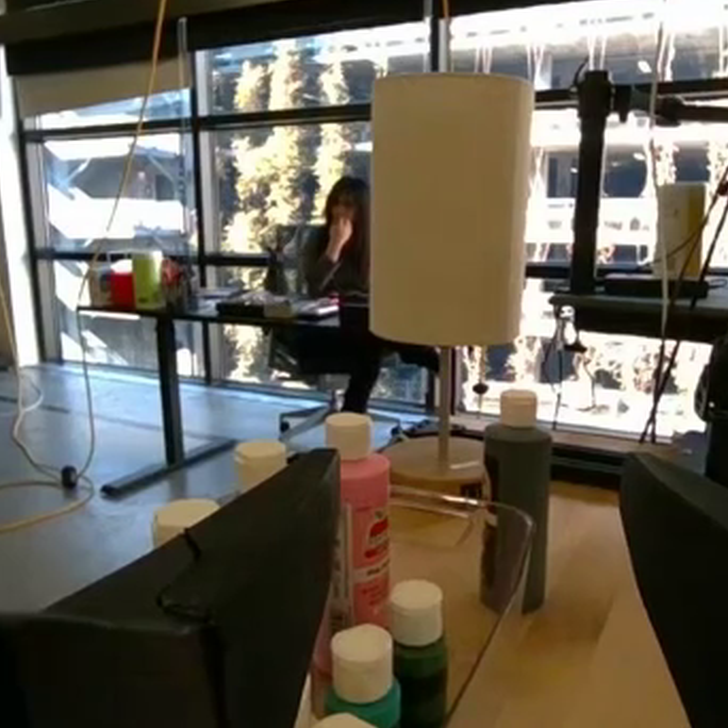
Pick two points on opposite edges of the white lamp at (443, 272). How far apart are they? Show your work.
True size ≈ 14.7 cm
Edge pixels: (370, 272), (522, 274)
Size in pixels = √((522 − 370)² + (274 − 272)²) = 152 px
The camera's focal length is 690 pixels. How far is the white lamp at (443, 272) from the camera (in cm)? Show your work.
Distance from the camera = focal length × true size / size in pixels = 690 × 14.7 / 152 = 66.7 cm
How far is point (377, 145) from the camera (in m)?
0.647
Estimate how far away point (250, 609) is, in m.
0.067
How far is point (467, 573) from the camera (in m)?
0.562
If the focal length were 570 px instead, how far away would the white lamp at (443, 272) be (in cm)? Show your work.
Distance from the camera = focal length × true size / size in pixels = 570 × 14.7 / 152 = 55.1 cm
